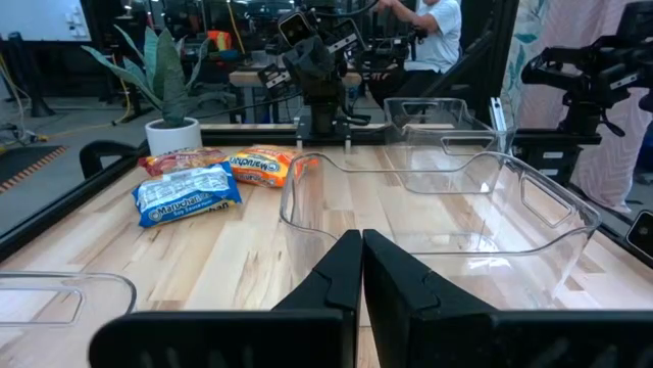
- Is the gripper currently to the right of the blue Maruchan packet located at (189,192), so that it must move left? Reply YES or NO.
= YES
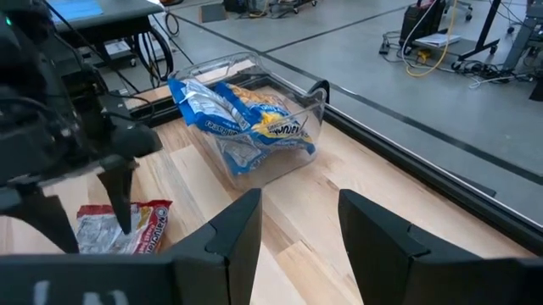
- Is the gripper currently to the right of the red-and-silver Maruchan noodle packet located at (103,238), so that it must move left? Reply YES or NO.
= YES
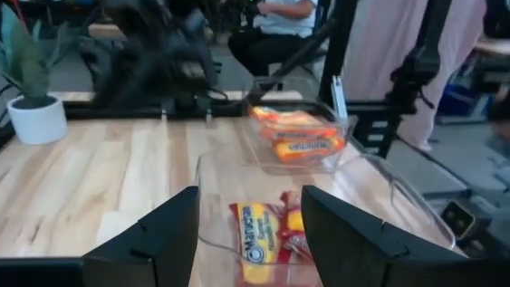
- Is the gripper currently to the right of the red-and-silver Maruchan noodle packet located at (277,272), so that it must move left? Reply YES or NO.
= NO
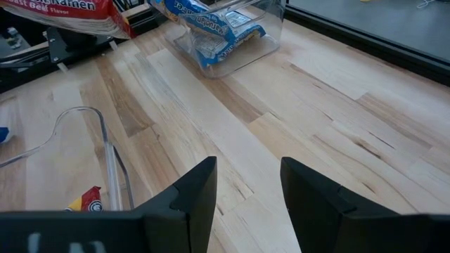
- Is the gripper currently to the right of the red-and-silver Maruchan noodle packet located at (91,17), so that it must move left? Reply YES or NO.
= YES
